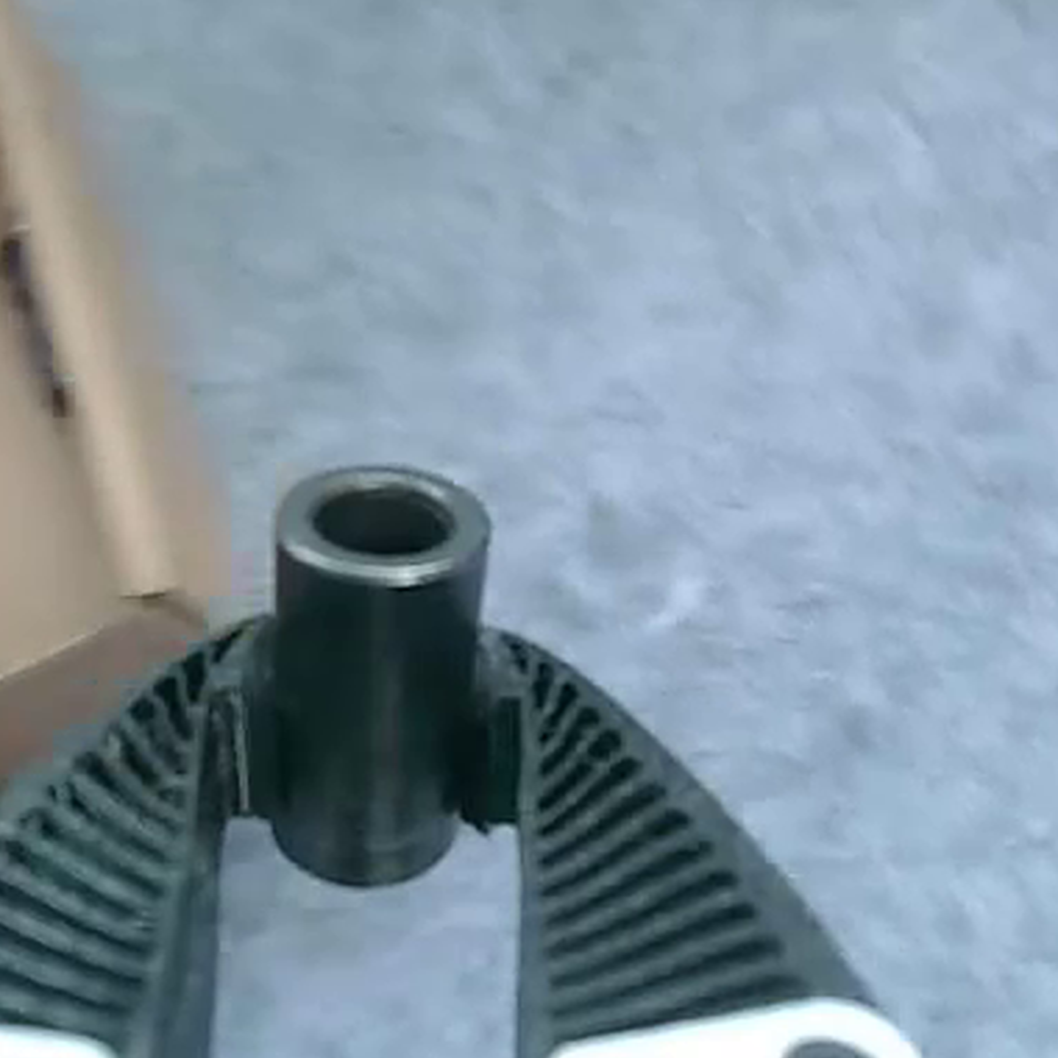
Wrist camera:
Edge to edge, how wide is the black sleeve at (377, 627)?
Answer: 20 millimeters
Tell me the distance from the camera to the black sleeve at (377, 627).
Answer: 104 millimeters
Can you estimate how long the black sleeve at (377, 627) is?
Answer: 38 millimeters
